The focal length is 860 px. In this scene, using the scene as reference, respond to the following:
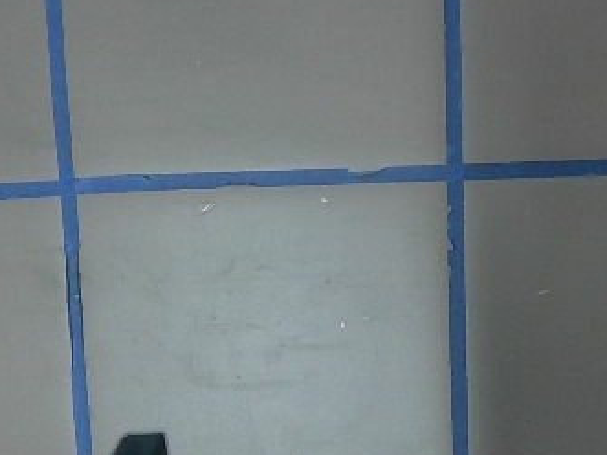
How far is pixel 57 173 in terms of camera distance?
1.779 ft

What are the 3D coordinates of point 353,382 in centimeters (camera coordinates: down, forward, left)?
(9.6, 52.6, -3.1)

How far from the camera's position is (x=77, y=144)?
0.54 m

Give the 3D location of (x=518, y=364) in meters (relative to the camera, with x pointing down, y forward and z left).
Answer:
(0.083, 0.511, -0.130)

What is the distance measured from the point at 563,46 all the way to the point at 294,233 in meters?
0.19

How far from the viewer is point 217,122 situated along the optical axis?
52.5 cm

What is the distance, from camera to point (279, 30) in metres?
0.52

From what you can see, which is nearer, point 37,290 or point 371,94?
point 371,94

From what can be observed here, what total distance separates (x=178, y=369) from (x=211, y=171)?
12.6 centimetres

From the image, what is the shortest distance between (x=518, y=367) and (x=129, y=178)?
26.4 cm

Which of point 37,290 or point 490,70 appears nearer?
point 490,70

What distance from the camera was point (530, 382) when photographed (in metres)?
0.51

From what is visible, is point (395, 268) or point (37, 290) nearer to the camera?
point (395, 268)

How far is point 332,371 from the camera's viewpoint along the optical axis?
528 mm

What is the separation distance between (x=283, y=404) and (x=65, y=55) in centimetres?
25.2

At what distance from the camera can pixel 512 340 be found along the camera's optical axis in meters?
0.51

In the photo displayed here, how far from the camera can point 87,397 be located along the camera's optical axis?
1.812 ft

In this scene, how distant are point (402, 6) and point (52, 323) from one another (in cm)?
29.2

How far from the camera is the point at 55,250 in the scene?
54.7 centimetres

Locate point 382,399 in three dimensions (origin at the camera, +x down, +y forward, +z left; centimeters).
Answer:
(10.6, 52.5, -4.9)

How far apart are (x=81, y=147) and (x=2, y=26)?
87 mm
